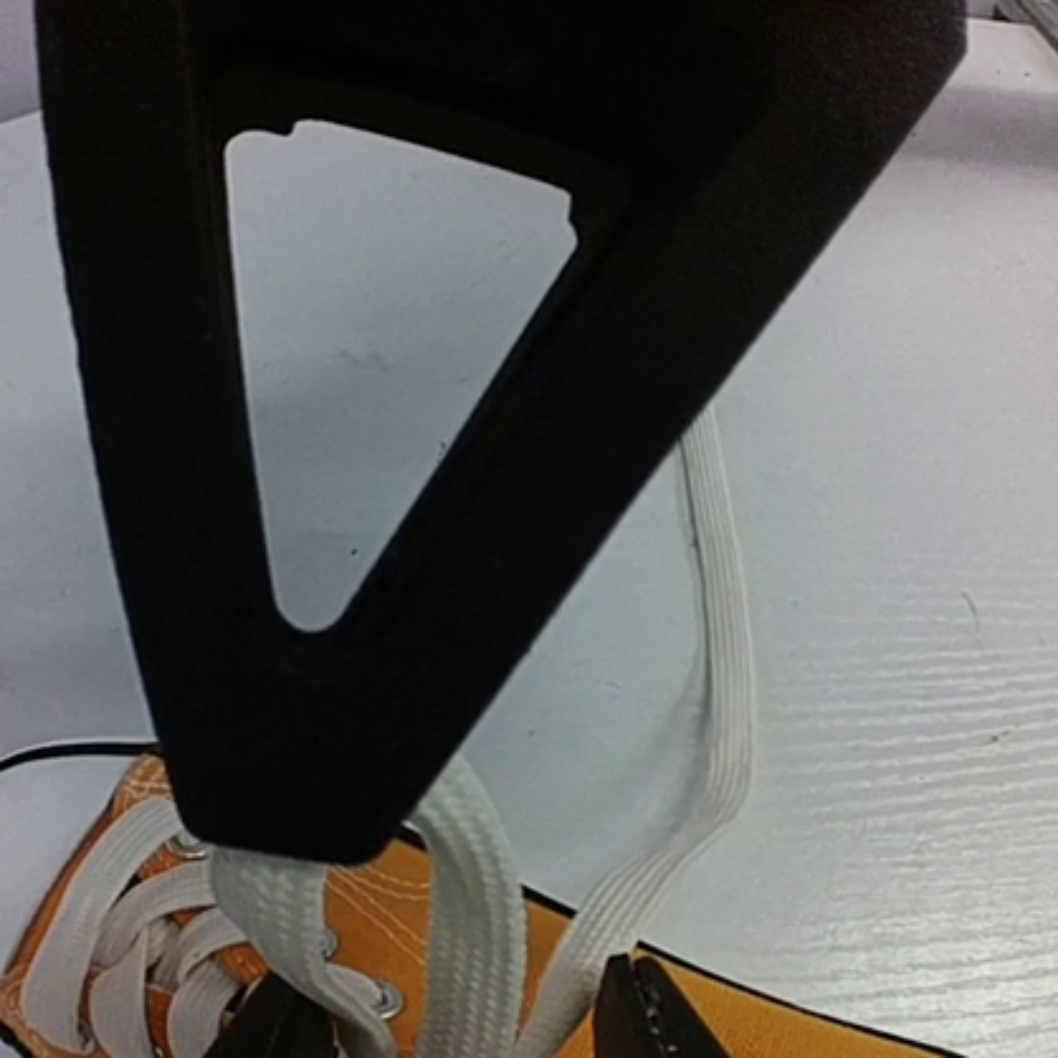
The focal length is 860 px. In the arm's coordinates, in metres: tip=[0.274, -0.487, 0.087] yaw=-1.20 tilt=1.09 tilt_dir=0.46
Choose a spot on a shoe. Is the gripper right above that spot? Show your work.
Shoe: pixel (110, 983)
Going straight down, the gripper lands at: (477, 987)
Gap right in the picture ≈ -0.069 m
Gap up in the picture ≈ 0.002 m
Picture right, in the arm's axes = (cos(yaw), sin(yaw)) = (cos(-1.20), sin(-1.20)) = (0.362, -0.932)
Picture up, in the arm's axes = (-sin(yaw), cos(yaw)) = (0.932, 0.362)
Move = gap right × picture right + gap up × picture up = -0.069 × (0.362, -0.932) + 0.002 × (0.932, 0.362) = (-0.023, 0.065) m
New position = tip + move = (0.274, -0.487) + (-0.023, 0.065) = (0.251, -0.422) m
Distance to move = √((-0.023)² + 0.065²) = 0.069 m
Lined up (within 0.02 m)? 0.069 ≥ 0.02, so no
